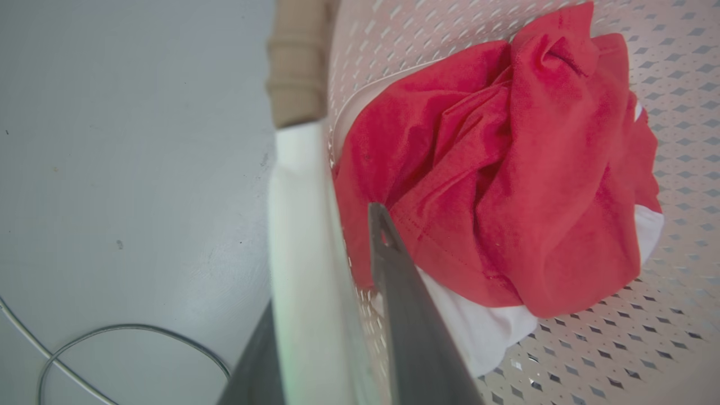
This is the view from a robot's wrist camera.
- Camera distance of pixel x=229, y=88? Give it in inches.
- 7.8 in
